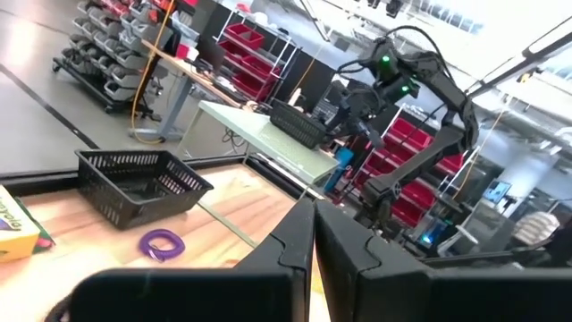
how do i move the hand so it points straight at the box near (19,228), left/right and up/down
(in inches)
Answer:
9.5 in to the left, 3.2 in down
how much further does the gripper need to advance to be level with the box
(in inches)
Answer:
Roughly 4.5 in
